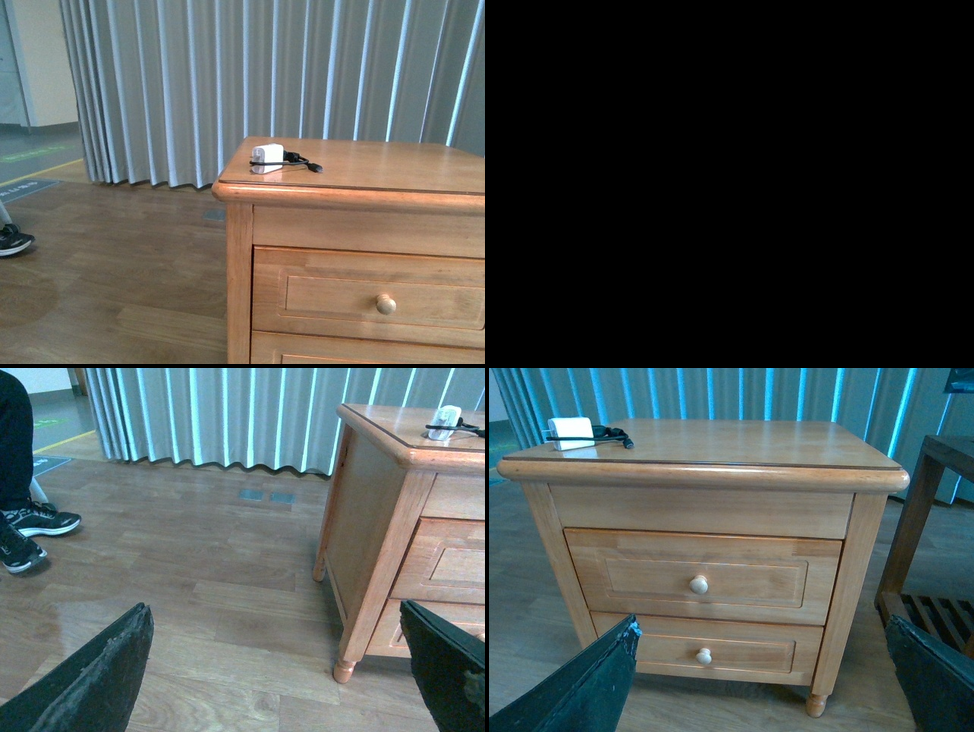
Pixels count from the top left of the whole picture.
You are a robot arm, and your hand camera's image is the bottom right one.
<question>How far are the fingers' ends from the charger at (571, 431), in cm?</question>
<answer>approx 39.6 cm</answer>
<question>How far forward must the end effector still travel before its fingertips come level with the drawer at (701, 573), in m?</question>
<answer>The drawer at (701, 573): 0.274 m.</answer>
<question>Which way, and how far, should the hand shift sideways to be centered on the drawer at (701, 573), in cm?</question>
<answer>Roughly 5.2 cm left for the drawer at (701, 573).</answer>
